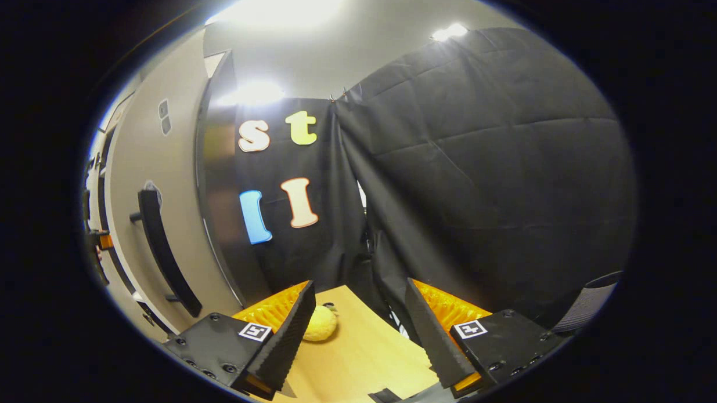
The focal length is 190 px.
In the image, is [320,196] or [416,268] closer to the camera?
[416,268]

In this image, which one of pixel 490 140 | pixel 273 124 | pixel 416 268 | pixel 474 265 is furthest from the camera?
pixel 273 124

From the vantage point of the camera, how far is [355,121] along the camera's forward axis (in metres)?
1.023

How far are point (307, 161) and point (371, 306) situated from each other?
1099mm

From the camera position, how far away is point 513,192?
0.424 meters

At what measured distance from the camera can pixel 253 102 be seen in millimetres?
882

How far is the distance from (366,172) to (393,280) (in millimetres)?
687

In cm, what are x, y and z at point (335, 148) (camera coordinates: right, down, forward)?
(-14.6, -38.8, 115.3)

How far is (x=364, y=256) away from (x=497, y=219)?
794 mm

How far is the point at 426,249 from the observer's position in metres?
0.739

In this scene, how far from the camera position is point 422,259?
29.18 inches

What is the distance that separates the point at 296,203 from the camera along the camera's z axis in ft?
3.247

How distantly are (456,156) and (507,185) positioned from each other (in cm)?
21.4

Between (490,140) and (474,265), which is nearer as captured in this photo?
(490,140)

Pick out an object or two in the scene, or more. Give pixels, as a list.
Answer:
- wooden floor (358, 365)
- dark handle (161, 251)

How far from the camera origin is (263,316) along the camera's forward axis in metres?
0.079

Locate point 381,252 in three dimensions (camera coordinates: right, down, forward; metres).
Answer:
(0.128, 0.328, 1.010)

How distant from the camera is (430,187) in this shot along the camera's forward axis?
67.8 cm
